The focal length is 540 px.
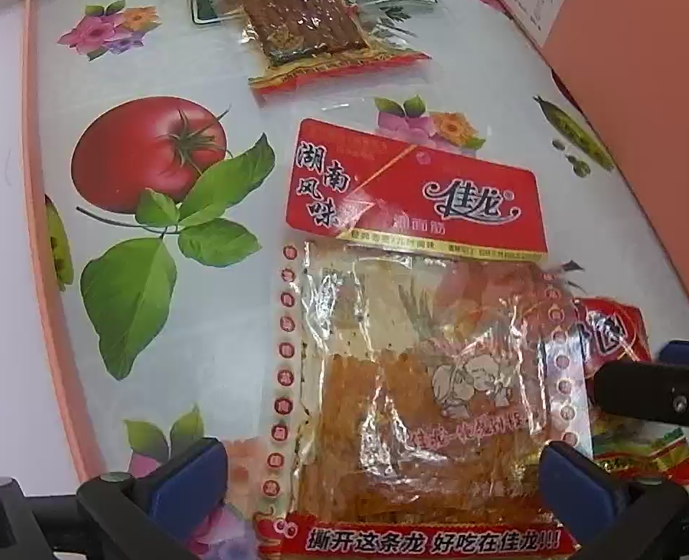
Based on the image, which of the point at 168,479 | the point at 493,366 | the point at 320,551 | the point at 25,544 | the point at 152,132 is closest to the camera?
the point at 25,544

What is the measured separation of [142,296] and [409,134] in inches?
5.47

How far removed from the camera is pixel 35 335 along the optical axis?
0.168 meters

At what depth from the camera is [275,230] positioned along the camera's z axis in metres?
0.205

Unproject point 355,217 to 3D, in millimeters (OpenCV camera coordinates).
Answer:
(3, -21, 180)

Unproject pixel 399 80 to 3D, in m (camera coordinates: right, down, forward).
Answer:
(0.027, -0.103, 0.264)

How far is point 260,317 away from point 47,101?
6.36 inches

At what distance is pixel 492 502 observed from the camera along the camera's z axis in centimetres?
13.9

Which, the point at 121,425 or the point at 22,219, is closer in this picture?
the point at 121,425

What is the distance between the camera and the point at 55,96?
230 mm

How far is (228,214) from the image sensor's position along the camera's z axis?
0.206 metres

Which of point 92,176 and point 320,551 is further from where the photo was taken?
point 92,176

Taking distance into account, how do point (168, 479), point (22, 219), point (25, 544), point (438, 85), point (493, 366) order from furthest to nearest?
1. point (438, 85)
2. point (22, 219)
3. point (493, 366)
4. point (168, 479)
5. point (25, 544)

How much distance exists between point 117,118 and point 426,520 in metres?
0.210

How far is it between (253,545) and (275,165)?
0.148m

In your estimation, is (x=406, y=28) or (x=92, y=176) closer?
(x=92, y=176)

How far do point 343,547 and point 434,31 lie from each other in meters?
0.279

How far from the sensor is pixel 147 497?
93mm

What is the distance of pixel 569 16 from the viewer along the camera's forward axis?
26.8cm

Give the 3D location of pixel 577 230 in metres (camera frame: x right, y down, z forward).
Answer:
(0.107, -0.024, 0.232)

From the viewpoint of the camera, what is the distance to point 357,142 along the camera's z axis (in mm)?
195

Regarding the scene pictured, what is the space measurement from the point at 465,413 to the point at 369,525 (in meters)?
0.043

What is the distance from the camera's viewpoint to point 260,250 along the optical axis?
0.200m
